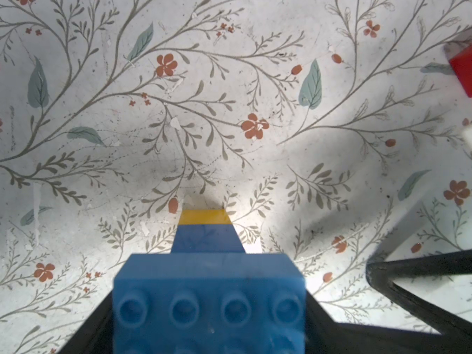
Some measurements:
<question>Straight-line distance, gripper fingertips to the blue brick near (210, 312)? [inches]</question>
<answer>1.2 in</answer>
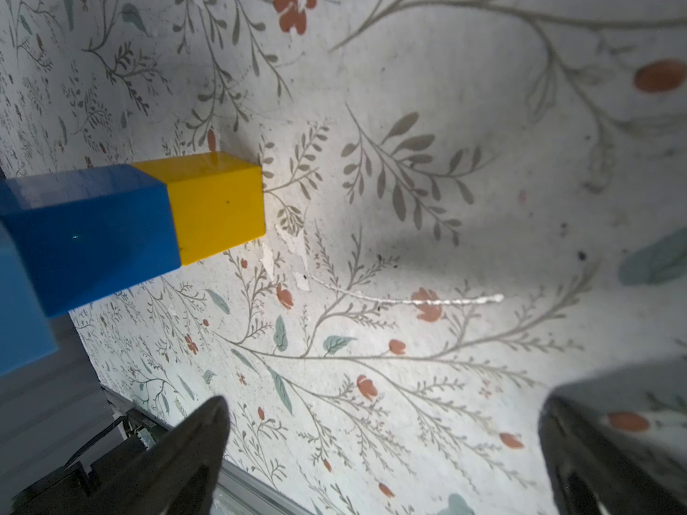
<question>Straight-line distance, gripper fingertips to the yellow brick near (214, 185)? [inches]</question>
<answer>4.0 in</answer>
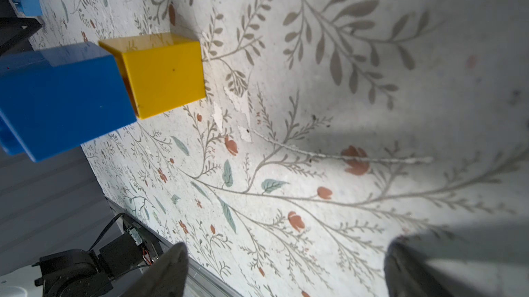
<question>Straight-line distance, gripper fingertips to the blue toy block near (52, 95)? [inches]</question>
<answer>4.3 in</answer>
